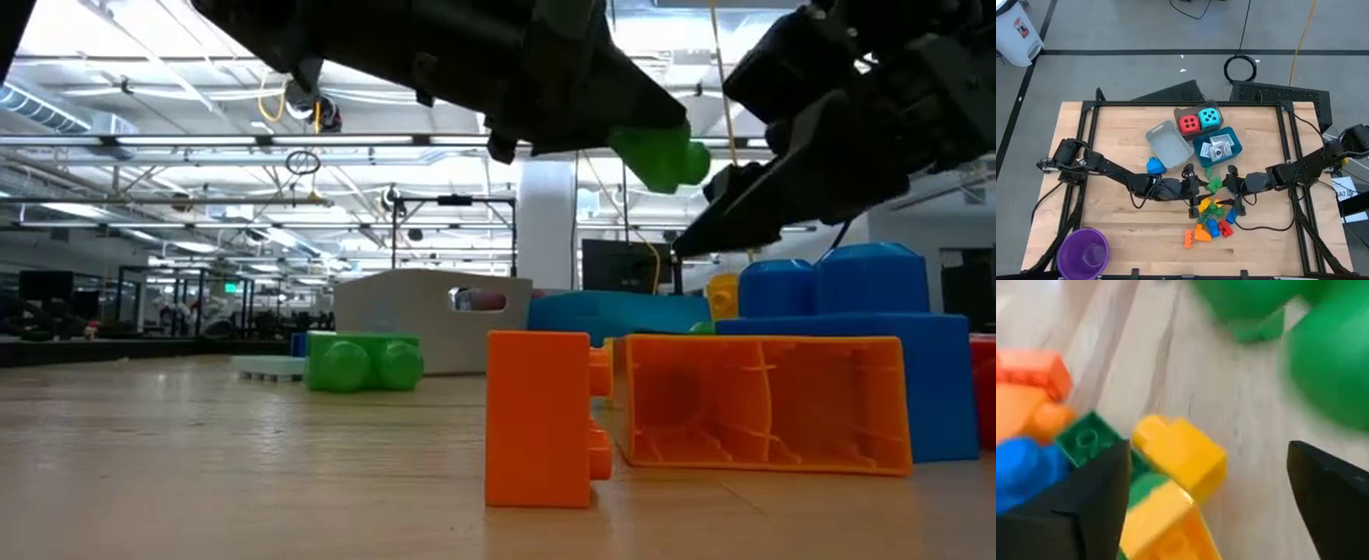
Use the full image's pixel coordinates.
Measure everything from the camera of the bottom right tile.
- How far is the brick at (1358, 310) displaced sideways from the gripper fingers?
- Right 1.9 cm
